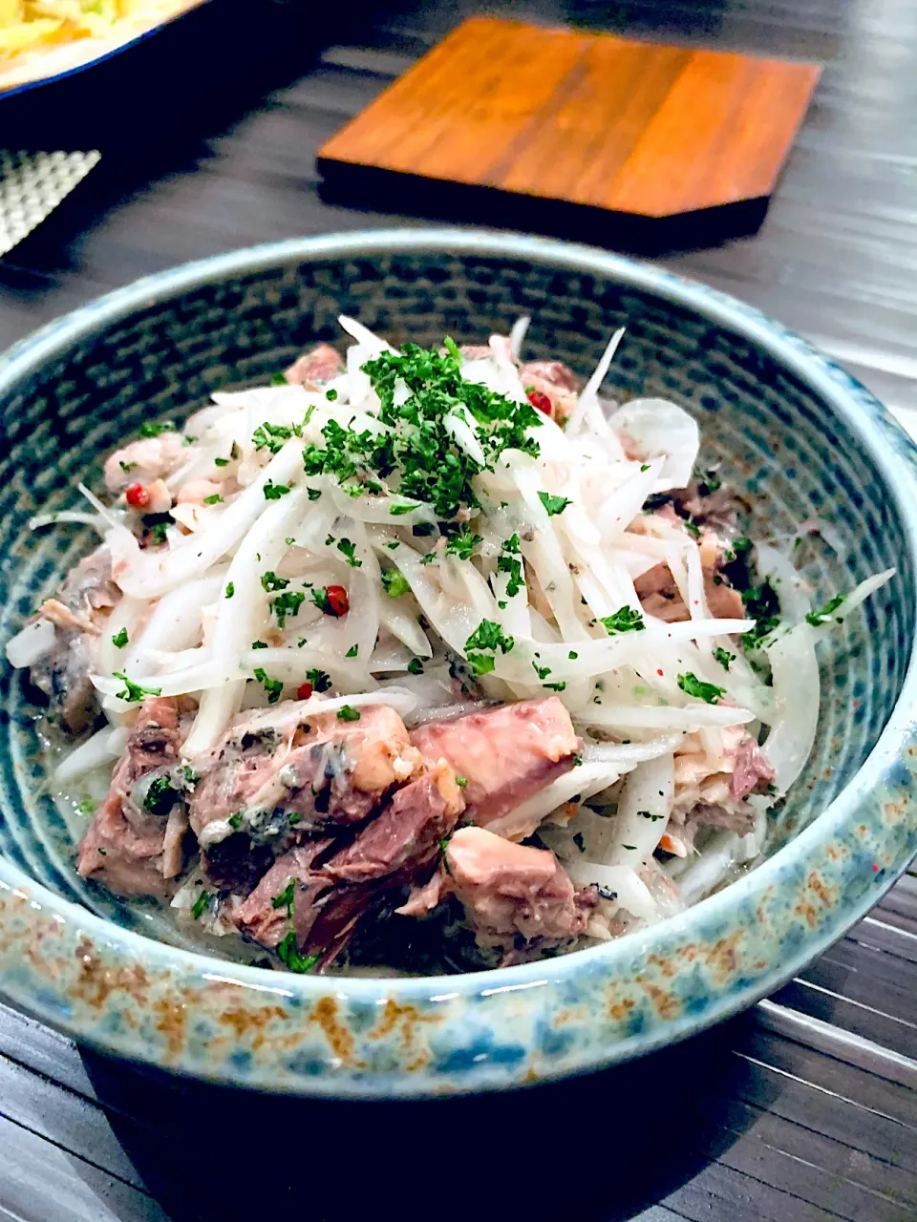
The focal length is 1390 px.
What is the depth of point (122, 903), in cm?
20.0
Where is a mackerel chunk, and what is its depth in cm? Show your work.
Location: (291, 785)
Opposite edges: (196, 833), (404, 726)
Size in pixels = sqrt((404 - 196)**2 + (833 - 726)**2) = 234 px
Real size ~ 3.0 cm
Distance from the camera = focal length * real size / size in pixels = 1390 * 3.0 / 234 = 17.8 cm
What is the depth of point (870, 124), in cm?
42.9
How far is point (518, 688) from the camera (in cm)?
19.5
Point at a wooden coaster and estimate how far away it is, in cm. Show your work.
Location: (582, 120)
Opposite edges: (348, 123), (799, 123)
Size in pixels = 799 - 348 = 451 px
Real size ~ 12.6 cm
Distance from the camera = focal length * real size / size in pixels = 1390 * 12.6 / 451 = 38.8 cm
